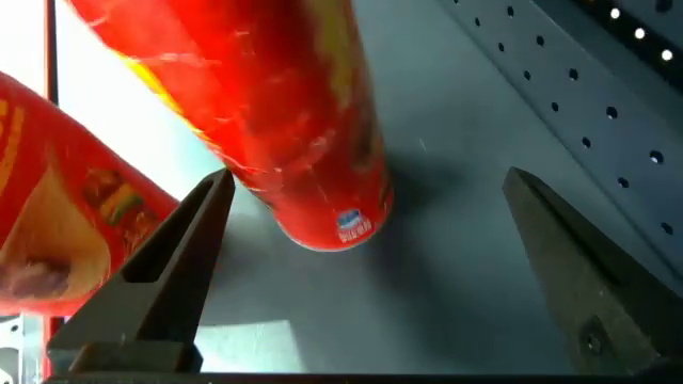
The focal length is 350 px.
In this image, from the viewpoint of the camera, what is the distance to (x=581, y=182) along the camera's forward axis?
18.6cm

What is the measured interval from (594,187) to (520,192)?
0.353 ft

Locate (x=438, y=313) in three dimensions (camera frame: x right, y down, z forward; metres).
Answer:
(0.049, 0.060, 0.171)

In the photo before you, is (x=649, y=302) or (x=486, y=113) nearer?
(x=649, y=302)

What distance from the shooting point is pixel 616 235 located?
6.82 inches

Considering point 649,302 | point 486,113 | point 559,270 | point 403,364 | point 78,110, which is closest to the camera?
point 649,302

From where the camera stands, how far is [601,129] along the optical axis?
16.6cm

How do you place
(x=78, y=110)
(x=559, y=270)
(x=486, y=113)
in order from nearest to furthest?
(x=559, y=270) < (x=486, y=113) < (x=78, y=110)

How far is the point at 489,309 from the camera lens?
0.552ft

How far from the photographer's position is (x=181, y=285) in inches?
3.30

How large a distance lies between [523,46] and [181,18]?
0.189m

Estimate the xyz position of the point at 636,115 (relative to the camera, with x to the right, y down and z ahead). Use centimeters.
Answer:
(12.6, -3.2, 14.6)

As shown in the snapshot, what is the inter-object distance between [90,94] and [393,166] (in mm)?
238

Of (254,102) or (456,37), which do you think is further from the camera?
(456,37)

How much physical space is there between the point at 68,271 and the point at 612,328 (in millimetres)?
158

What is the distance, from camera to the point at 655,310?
0.068 metres

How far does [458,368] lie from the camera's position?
0.525 feet

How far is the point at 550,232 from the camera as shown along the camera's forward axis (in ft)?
0.307

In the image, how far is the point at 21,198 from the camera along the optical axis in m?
0.103

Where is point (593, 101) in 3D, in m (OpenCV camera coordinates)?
(0.121, -0.043, 0.164)

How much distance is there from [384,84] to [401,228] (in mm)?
101

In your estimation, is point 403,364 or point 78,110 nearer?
point 403,364

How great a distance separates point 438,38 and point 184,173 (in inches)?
7.63
